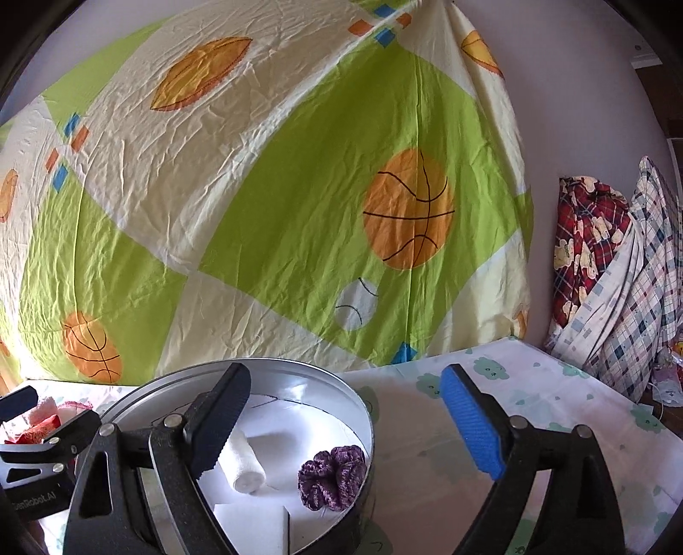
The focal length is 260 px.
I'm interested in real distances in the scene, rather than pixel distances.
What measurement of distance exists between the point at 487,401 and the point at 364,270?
275mm

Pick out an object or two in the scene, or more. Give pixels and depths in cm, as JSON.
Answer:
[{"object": "white rolled cloth", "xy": [245, 463], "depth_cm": 17.0}, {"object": "round grey tin", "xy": [265, 367], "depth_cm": 29.2}, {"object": "purple scrunchie", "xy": [332, 468], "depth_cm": 16.1}]

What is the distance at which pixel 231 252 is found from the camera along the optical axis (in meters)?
0.307

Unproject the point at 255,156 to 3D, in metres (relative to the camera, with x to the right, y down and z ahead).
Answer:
(-0.107, -0.164, 0.269)

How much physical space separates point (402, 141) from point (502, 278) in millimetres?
243

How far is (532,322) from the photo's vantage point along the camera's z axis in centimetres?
42.4

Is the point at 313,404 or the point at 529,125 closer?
the point at 313,404

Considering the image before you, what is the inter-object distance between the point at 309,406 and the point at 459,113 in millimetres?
458

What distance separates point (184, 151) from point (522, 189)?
484 millimetres

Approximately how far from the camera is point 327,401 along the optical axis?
26.7 centimetres

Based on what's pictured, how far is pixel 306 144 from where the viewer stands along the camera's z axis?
0.941 feet

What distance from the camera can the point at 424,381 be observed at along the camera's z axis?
0.321 meters

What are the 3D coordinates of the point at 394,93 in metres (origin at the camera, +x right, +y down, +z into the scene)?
(0.071, -0.287, 0.291)

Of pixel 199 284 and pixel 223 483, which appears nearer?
pixel 223 483

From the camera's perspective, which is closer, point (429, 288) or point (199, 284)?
point (199, 284)

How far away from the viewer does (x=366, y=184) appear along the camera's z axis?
320 millimetres

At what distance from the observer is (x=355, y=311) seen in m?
0.354

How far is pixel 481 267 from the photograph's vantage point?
0.356m
